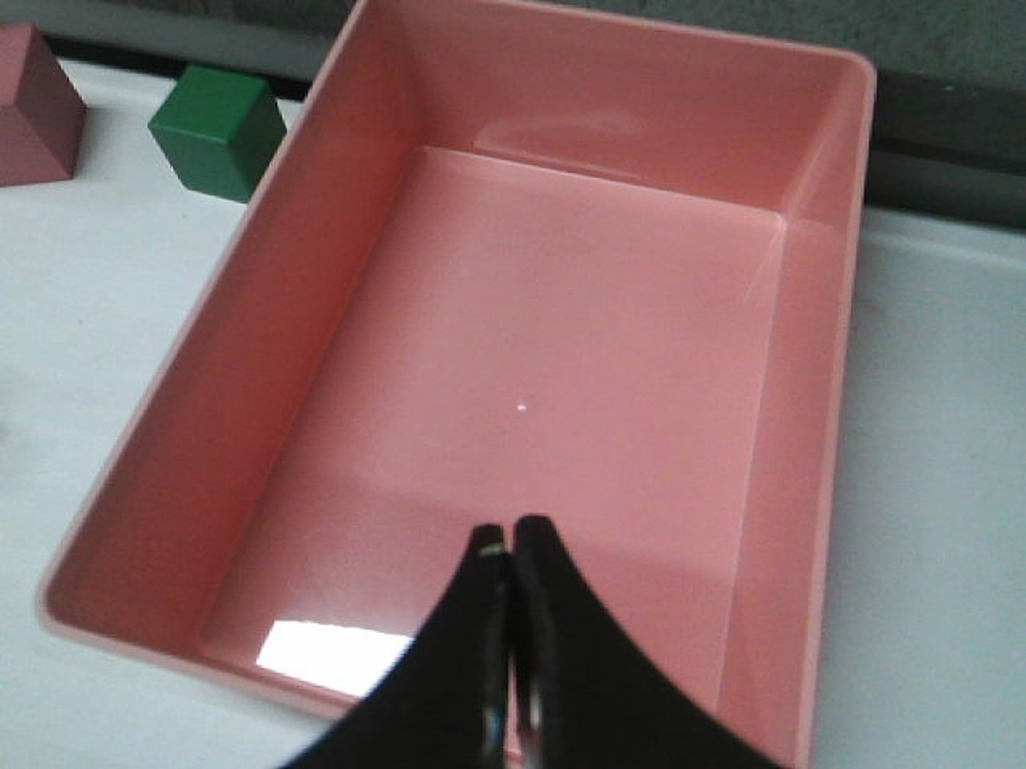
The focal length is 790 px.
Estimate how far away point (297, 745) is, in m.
0.320
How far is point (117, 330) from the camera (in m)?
0.421
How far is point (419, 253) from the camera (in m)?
0.433
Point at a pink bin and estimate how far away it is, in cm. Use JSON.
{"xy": [536, 271], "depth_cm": 42.6}
